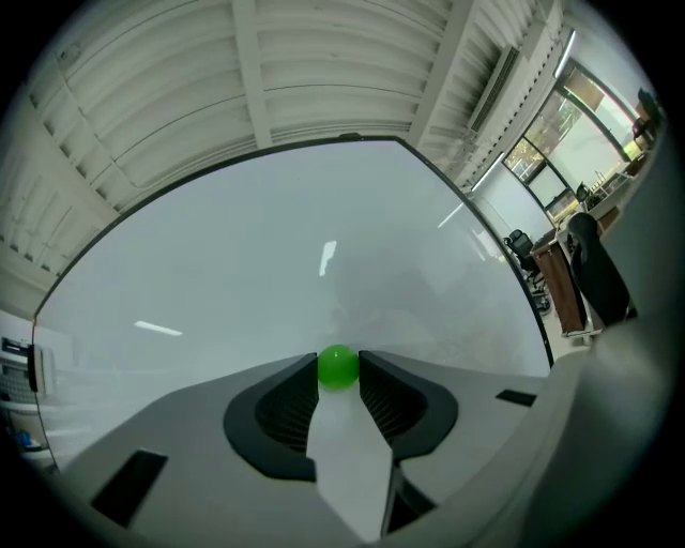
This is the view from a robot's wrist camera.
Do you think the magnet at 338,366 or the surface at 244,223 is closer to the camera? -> I'd say the magnet at 338,366.
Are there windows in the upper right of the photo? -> Yes, there are dark-framed windows in the upper right.
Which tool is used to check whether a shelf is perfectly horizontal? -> A spirit level
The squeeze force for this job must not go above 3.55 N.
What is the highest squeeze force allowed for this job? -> The squeeze force may go up to 3.55 N.
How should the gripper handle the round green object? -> Hold it centred between both fingertips with a gentle, even squeeze so it doesn't slip out.
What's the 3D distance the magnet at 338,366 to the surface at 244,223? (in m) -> It comes to 0.161 meters.
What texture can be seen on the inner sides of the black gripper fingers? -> Thin parallel ridges
